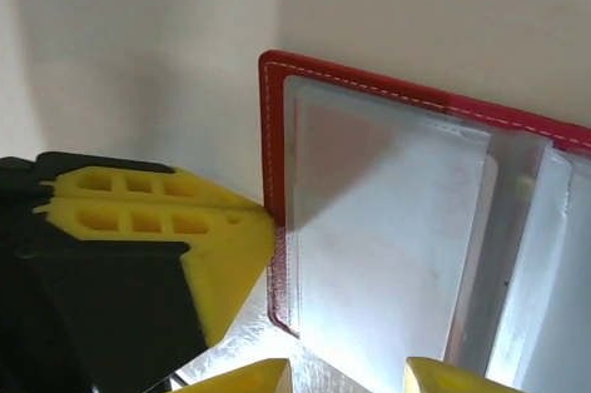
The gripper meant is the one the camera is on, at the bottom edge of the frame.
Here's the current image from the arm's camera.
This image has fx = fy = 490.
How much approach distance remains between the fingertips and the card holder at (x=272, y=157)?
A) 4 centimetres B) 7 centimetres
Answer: B
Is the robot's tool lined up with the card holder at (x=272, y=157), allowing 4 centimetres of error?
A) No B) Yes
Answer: B
